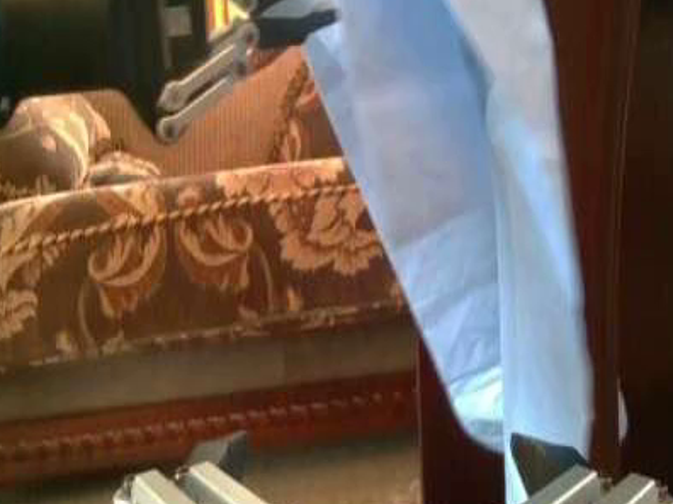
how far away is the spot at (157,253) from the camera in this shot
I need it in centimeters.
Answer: around 95.7 cm
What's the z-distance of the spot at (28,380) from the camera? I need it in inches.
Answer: around 40.2 in
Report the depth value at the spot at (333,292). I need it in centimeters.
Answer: around 96.9 cm
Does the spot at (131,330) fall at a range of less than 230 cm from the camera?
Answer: yes
